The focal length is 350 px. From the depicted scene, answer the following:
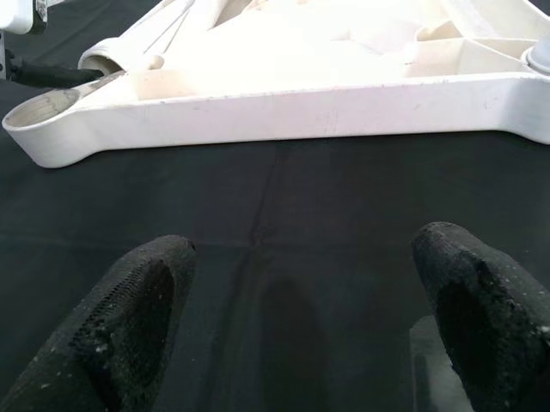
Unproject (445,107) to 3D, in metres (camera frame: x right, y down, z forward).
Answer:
(0.104, -0.058, 0.208)

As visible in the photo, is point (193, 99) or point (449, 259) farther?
point (193, 99)

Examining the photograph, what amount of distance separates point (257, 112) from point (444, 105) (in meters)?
0.115

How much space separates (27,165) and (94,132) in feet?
0.224

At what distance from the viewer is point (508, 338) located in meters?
0.062

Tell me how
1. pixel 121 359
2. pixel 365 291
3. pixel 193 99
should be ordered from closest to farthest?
pixel 121 359 → pixel 365 291 → pixel 193 99

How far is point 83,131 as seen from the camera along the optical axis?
9.77 inches

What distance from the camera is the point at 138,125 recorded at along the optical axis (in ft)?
0.793

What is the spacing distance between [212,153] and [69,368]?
0.655 ft

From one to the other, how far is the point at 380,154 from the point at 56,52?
1.423 ft

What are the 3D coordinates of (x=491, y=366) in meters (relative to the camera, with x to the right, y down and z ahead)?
(0.042, 0.032, 0.066)

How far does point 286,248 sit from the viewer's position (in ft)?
0.599

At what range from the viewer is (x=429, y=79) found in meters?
0.198

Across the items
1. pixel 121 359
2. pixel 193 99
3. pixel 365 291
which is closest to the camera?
pixel 121 359

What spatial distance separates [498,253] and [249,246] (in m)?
0.128

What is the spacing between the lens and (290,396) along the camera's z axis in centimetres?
13.3

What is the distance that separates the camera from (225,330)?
0.155m

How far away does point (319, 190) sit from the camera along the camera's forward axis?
20.8 centimetres

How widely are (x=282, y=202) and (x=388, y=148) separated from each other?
0.261ft

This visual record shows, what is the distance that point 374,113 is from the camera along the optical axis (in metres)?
0.216

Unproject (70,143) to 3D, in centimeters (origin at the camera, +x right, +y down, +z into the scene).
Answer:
(-14.7, -4.3, 25.0)

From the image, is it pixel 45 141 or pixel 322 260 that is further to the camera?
pixel 45 141
